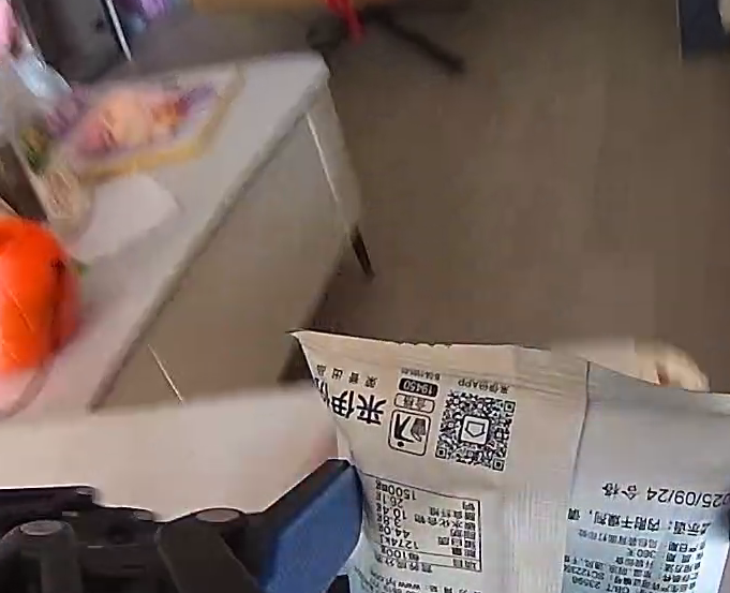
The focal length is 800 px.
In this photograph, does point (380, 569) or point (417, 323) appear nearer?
point (380, 569)

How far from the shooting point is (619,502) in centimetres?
11.4

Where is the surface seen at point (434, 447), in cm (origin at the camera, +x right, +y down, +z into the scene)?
(1.1, 2.4, 12.4)

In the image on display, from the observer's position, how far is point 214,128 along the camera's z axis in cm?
107.3

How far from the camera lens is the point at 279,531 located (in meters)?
0.108

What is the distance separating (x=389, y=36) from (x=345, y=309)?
1170 mm

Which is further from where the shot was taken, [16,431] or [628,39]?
[628,39]

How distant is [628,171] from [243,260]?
0.840 meters

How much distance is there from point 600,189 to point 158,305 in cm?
92.7

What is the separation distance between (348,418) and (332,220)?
1.061 meters

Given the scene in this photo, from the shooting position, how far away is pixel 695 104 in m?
1.583

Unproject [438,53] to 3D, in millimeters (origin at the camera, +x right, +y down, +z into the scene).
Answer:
(174, -619, 1972)

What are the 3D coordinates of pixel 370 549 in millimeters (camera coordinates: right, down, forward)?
(0, 41, 128)

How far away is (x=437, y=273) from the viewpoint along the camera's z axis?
4.481ft

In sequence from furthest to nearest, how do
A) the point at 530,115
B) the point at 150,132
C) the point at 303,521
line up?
1. the point at 530,115
2. the point at 150,132
3. the point at 303,521

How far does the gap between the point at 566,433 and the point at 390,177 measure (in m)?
1.556

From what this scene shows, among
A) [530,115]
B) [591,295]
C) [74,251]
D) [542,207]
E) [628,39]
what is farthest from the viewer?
[628,39]

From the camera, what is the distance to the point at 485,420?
121mm

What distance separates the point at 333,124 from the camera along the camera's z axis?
1.175 m

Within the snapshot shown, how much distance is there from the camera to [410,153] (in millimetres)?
1704

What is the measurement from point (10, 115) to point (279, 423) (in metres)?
0.613

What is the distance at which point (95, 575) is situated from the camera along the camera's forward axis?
86 millimetres

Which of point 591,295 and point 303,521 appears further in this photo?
point 591,295
